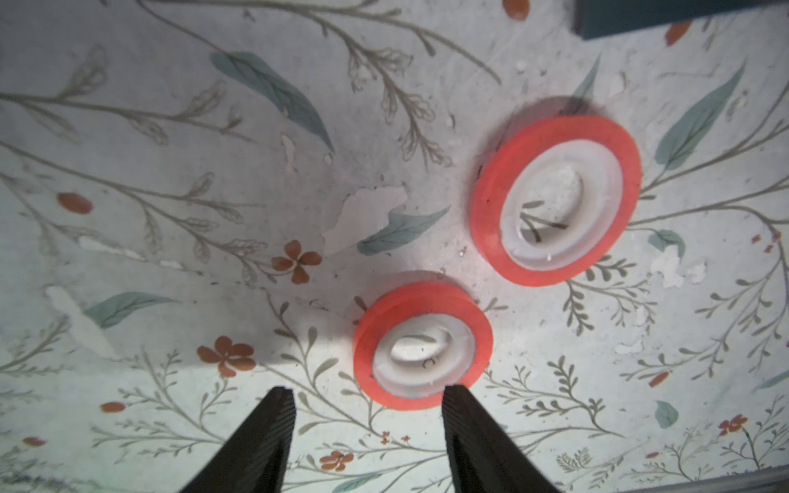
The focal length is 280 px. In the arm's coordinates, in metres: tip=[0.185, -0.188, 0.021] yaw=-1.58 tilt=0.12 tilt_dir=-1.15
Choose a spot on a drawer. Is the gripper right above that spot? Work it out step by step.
Drawer: at (658, 15)
Where the gripper would land: (372, 370)
Error right in the image ≈ 0.076 m
Error up in the image ≈ 0.106 m
Image right, in the arm's axes = (cos(yaw), sin(yaw)) = (cos(-1.58), sin(-1.58)) = (-0.009, -1.000)
Image up, in the arm's axes = (-sin(yaw), cos(yaw)) = (1.000, -0.009)
Move = error right × image right + error up × image up = 0.076 × (-0.009, -1.000) + 0.106 × (1.000, -0.009) = (0.105, -0.077) m
Target = tip + move = (0.185, -0.188) + (0.105, -0.077) = (0.290, -0.265) m
Distance to move = √(0.105² + (-0.077)²) = 0.130 m
Lined up (within 0.02 m)? 0.130 ≥ 0.02, so no
